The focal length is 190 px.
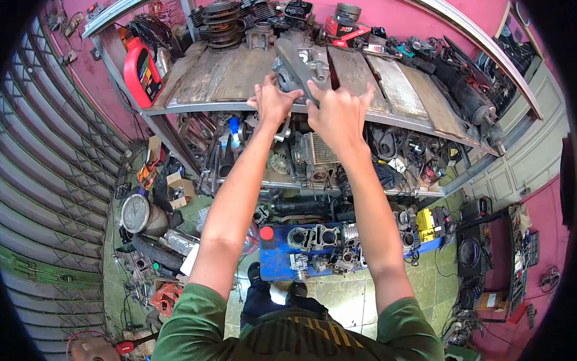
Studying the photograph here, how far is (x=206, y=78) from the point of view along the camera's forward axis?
532 millimetres

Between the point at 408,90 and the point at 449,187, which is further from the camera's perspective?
the point at 449,187

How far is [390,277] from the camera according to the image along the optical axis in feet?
0.882

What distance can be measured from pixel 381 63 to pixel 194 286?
93.3 cm

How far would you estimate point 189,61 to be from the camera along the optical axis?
0.570 meters

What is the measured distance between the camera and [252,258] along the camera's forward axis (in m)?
1.326

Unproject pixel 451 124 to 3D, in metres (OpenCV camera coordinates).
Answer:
(0.613, -0.210, 0.503)

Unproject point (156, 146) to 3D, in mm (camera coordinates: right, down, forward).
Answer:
(-1233, -318, 1473)

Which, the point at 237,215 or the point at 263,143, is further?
the point at 263,143

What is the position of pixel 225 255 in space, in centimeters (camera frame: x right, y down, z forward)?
(-10.2, 12.1, 28.4)

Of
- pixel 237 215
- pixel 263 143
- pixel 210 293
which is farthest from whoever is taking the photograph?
pixel 263 143

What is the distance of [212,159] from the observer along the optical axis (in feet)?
3.344

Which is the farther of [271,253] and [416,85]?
[271,253]

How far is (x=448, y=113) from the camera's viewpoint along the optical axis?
538 millimetres

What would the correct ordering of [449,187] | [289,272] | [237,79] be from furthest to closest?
[449,187] > [289,272] > [237,79]

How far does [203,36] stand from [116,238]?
1768 millimetres

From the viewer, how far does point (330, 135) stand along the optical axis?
0.289m

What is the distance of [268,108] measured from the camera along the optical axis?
1.252 feet

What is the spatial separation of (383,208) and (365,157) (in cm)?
9.1

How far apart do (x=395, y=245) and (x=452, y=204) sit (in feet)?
6.737

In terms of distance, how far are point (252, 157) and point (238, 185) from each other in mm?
60

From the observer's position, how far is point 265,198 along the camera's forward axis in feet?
4.706

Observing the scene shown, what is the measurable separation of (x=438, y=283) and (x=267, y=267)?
158.2 centimetres
